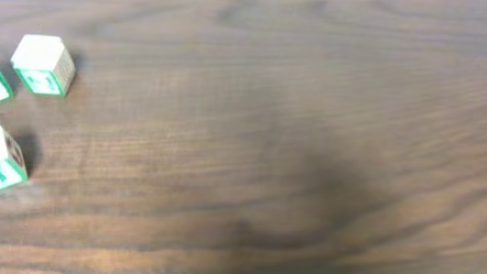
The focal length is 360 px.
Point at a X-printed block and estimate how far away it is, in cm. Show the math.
Location: (42, 63)
Opposite edges: (41, 94), (45, 36)
Size in the image = √((45 - 41)² + (94 - 36)²) = 58 px
True size ≈ 4.8 cm
Distance from the camera = focal length × true size / size in the image = 360 × 4.8 / 58 = 29.8 cm
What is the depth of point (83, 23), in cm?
34.6
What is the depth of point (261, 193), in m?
0.26
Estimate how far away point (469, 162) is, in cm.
28.0
